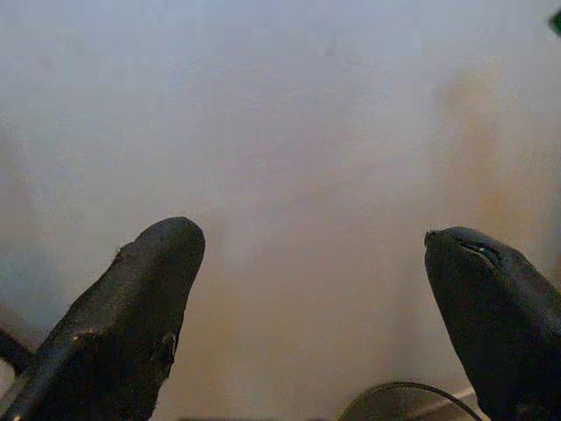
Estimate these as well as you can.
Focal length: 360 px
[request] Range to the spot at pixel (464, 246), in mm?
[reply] 84
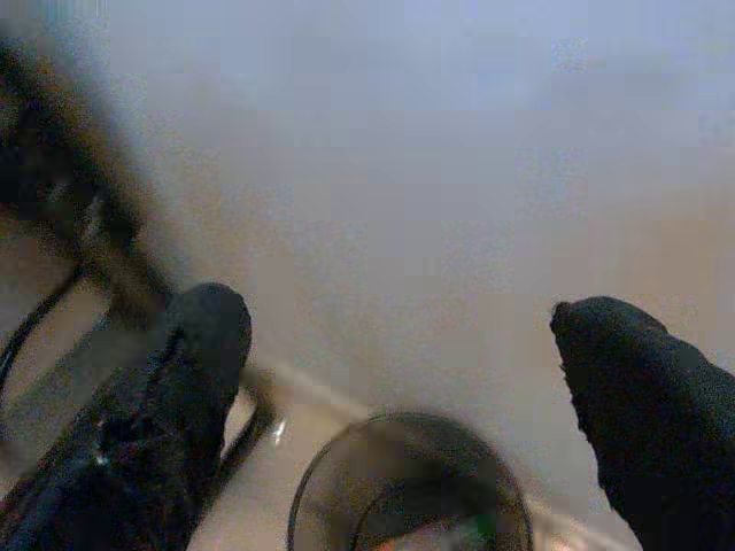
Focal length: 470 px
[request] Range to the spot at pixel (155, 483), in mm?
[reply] 65
